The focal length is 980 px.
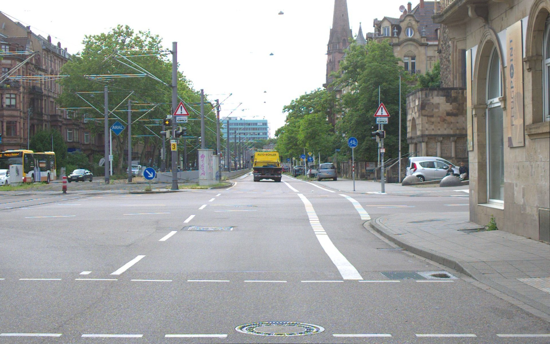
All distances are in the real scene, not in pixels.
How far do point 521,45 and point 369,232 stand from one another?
20.2 feet

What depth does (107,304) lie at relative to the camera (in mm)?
10077

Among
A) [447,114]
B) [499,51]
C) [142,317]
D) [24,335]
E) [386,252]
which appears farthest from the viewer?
[447,114]

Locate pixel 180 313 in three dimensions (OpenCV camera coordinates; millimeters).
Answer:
(-907, 1403, 9546)

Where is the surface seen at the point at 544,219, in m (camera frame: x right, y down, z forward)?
(4.58, 0.85, 16.52)

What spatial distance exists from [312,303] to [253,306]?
0.71m

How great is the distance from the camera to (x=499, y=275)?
507 inches

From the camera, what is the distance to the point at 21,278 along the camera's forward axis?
12.4 metres

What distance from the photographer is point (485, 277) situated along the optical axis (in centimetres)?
1265

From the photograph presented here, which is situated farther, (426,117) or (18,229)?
(426,117)

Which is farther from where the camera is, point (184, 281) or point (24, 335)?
point (184, 281)

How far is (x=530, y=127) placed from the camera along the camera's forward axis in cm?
1724

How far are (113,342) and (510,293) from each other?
205 inches

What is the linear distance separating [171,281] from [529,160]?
8028 mm

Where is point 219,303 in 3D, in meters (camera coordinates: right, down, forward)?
(-0.56, 1.41, 10.30)

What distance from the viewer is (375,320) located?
9210 mm

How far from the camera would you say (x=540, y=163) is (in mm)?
16733

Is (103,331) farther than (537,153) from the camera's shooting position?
No

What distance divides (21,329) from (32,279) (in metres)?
4.00

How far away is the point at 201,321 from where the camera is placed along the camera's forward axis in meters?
9.10

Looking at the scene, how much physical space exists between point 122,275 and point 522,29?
8995 millimetres

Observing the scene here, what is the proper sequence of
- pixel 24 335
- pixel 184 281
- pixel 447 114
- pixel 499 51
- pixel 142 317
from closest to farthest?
pixel 24 335 < pixel 142 317 < pixel 184 281 < pixel 499 51 < pixel 447 114

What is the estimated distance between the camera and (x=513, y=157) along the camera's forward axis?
60.8 feet
